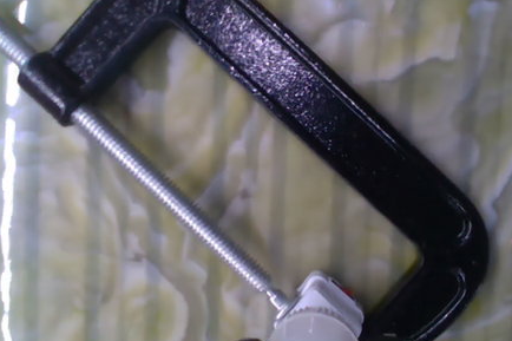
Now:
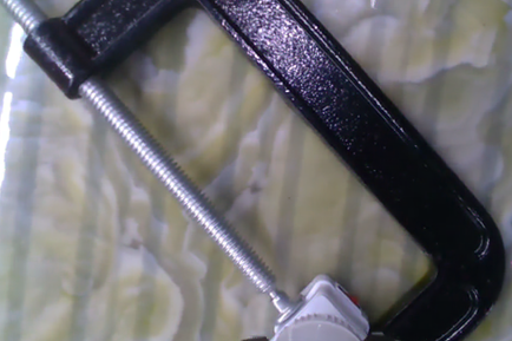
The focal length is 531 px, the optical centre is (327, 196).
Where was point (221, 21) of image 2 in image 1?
[198, 40]
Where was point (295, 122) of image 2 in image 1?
[277, 128]
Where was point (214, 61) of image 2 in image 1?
[195, 78]
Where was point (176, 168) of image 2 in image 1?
[168, 182]
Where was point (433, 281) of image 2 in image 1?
[420, 267]
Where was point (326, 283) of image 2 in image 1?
[319, 278]
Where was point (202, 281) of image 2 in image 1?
[203, 287]
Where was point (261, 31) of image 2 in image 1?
[236, 45]
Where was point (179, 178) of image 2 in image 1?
[172, 192]
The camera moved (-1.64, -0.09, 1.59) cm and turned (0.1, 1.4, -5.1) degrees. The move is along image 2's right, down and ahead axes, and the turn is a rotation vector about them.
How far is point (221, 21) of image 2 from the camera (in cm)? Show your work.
In image 1: (198, 40)
Lens distortion: small
Corrected for the turn = (198, 40) rotated by (-0.1, -1.4, 5.1) degrees = (199, 29)
Parallax in x = 199 - 221 = -22 px
Pixels from centre = 199 - 327 = -128 px
Depth = (focal length × move right - pixels from centre × move ahead) / parallax = (531 × (-1.64) - (-128) × 1.59) / (-22) = (-870.84 - (-203.52)) / (-22) = -667.32 / (-22) = 30.3 cm
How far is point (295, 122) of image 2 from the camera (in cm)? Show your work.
In image 1: (277, 128)
Lens distortion: small
Corrected for the turn = (277, 128) rotated by (-0.1, -1.4, 5.1) degrees = (270, 124)
Parallax in x = 270 - 295 = -25 px
Pixels from centre = 270 - 327 = -57 px
Depth = (focal length × move right - pixels from centre × move ahead) / parallax = (531 × (-1.64) - (-57) × 1.59) / (-25) = (-870.84 - (-90.63)) / (-25) = -780.21 / (-25) = 31.2 cm
